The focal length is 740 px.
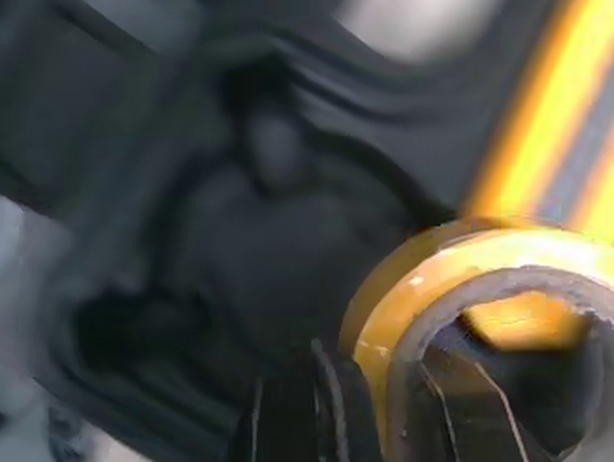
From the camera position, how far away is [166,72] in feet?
0.403

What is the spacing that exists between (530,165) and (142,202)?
0.065 meters

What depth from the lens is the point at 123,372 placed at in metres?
0.126

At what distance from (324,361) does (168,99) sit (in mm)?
58

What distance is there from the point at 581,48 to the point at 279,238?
6.0 centimetres

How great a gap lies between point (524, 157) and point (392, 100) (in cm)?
2.4

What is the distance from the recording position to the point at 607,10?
0.407 ft

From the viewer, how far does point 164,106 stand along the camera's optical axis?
124 mm

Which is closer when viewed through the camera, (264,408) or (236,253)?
(264,408)

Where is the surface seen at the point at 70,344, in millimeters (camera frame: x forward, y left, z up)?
(121, 39, -19)

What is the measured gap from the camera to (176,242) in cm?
13.0

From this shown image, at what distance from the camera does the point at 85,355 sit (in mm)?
123

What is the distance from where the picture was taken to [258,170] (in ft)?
0.435

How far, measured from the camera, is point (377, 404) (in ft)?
0.301

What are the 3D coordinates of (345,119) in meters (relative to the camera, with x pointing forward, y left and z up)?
(0.130, -0.007, 0.019)

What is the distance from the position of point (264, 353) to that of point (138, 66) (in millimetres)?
52

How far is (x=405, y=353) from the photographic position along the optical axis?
8.9cm

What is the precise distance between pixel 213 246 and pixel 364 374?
0.055 m

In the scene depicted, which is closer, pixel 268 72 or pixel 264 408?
pixel 264 408

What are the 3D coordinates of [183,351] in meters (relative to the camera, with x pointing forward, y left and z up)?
(0.128, 0.022, -0.021)

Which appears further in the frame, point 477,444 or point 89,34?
point 89,34
